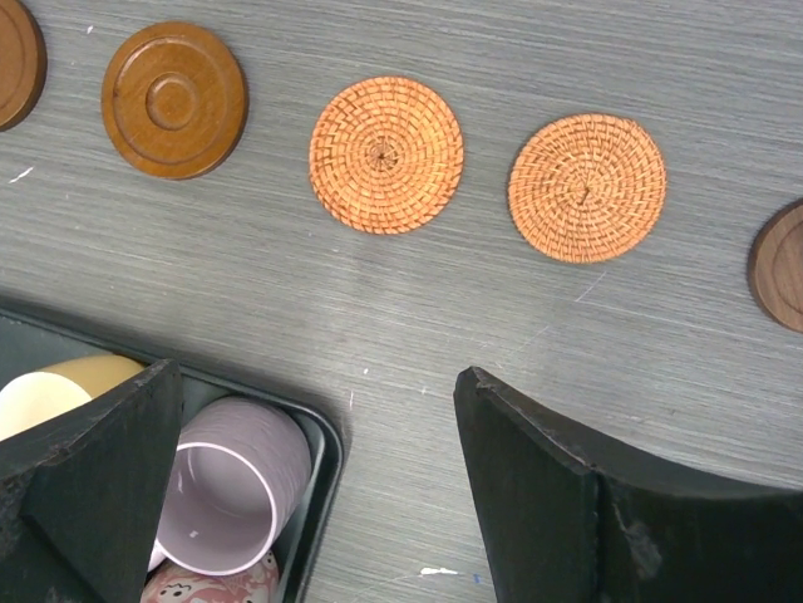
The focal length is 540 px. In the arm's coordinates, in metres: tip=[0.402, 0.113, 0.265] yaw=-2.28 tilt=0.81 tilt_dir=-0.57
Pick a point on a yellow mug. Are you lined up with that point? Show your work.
Yellow mug: at (63, 386)
Going straight down, the gripper lands at: (373, 307)
Offset right in the picture ~ -0.183 m
Offset up in the picture ~ -0.042 m
Picture right, in the arm's axes = (cos(yaw), sin(yaw)) = (cos(-2.28), sin(-2.28)) = (-0.651, -0.759)
Picture up, in the arm's axes = (-sin(yaw), cos(yaw)) = (0.759, -0.651)
Move = offset right * picture right + offset up * picture up = -0.183 * (-0.651, -0.759) + (-0.042) * (0.759, -0.651) = (0.087, 0.166) m
New position = tip + move = (0.402, 0.113) + (0.087, 0.166) = (0.489, 0.279) m
Length of the move = sqrt(0.087**2 + 0.166**2) = 0.187 m
Lined up (within 0.02 m)? 0.187 >= 0.02, so no
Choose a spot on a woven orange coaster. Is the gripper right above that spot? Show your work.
Woven orange coaster: at (587, 182)
Going straight down, the gripper lands at: (373, 307)
Offset right in the picture ~ 0.142 m
Offset up in the picture ~ 0.085 m
Picture right, in the arm's axes = (cos(yaw), sin(yaw)) = (cos(-2.28), sin(-2.28)) = (-0.651, -0.759)
Picture up, in the arm's axes = (-sin(yaw), cos(yaw)) = (0.759, -0.651)
Move = offset right * picture right + offset up * picture up = 0.142 * (-0.651, -0.759) + 0.085 * (0.759, -0.651) = (-0.028, -0.163) m
New position = tip + move = (0.402, 0.113) + (-0.028, -0.163) = (0.374, -0.050) m
Length of the move = sqrt((-0.028)**2 + (-0.163)**2) = 0.165 m
Lined up (within 0.02 m)? 0.165 >= 0.02, so no
